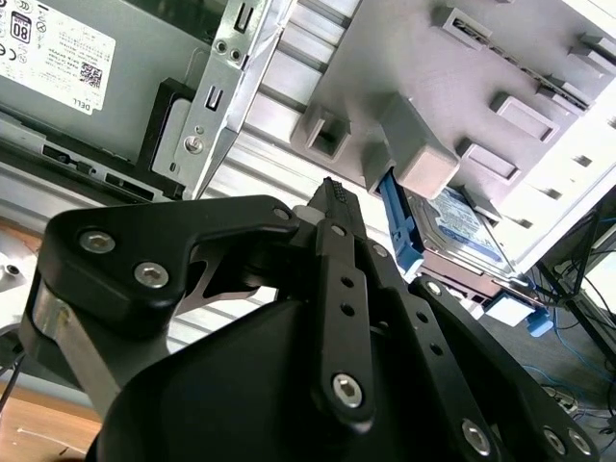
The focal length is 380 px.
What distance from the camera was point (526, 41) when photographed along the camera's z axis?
0.999 ft

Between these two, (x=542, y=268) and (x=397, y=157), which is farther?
(x=542, y=268)

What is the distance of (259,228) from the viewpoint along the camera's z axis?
10.3 cm

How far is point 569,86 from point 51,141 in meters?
0.36

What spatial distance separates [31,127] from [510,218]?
414mm

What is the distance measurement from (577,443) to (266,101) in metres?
0.33

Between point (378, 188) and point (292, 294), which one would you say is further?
point (378, 188)

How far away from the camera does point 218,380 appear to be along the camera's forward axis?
0.06m

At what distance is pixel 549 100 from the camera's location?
0.33 metres

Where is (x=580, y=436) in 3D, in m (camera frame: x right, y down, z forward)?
(0.057, 0.044, 0.079)

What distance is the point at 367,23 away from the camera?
0.30 meters

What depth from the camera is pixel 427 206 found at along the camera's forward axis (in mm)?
294

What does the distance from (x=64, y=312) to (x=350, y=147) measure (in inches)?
12.34

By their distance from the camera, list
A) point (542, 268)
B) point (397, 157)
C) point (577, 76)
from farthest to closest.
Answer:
point (542, 268), point (577, 76), point (397, 157)

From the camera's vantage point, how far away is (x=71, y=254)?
0.07 metres

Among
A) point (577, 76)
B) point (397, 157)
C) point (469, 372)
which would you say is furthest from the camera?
point (577, 76)

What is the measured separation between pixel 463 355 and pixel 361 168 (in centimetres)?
28.7

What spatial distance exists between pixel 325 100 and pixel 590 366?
6.343ft

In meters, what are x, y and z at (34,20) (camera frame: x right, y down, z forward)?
(-0.127, -0.097, 0.176)

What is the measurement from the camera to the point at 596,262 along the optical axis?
1237 millimetres

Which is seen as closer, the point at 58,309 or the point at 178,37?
the point at 58,309

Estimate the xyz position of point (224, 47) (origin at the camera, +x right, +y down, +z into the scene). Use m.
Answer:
(-0.036, -0.080, 0.167)

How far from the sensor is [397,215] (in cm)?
28.5
